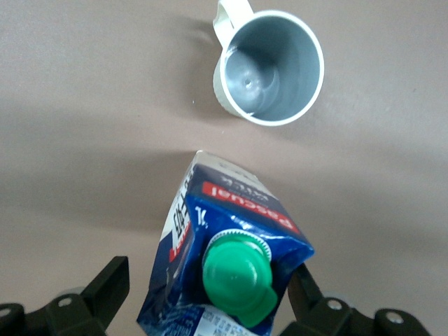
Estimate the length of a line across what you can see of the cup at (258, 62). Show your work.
True size: about 8.0 cm
Opposite edges: (218, 62), (323, 62)
Apparent size = 323 - 218 = 105 px
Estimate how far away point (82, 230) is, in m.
0.31
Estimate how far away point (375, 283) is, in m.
0.38
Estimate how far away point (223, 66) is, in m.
0.20
